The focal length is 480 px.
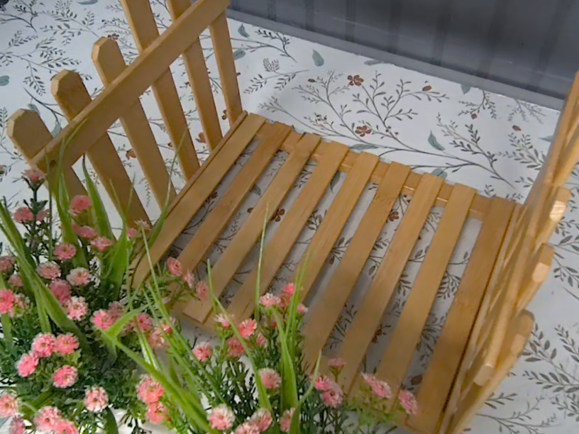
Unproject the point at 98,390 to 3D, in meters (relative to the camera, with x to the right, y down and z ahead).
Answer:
(-0.087, 0.075, 0.217)

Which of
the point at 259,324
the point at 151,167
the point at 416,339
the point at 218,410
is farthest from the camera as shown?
the point at 151,167

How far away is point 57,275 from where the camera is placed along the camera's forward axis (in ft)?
0.833

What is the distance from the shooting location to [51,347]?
22.2 centimetres

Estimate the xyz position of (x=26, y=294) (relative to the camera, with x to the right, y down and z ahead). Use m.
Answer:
(-0.128, 0.037, 0.239)

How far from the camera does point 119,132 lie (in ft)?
1.795

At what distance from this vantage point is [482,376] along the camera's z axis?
210mm

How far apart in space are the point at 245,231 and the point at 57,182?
0.515 feet

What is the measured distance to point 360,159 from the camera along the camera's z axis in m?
0.464

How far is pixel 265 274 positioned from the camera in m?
0.397

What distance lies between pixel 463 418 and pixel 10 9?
2.451ft

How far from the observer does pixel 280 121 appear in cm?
53.4

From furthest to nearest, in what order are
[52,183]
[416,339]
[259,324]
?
1. [416,339]
2. [52,183]
3. [259,324]

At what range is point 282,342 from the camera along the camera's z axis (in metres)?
0.195

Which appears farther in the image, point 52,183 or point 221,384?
point 52,183

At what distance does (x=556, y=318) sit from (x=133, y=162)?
424mm

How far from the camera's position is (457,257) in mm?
407

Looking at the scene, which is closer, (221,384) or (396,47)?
(221,384)

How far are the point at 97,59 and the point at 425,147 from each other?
0.311 meters

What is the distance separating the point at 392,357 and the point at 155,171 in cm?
24.0

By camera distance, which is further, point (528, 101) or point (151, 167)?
point (528, 101)

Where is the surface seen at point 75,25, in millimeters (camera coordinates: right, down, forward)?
(-276, -228, 673)

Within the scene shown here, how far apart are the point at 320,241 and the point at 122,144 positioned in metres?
0.255
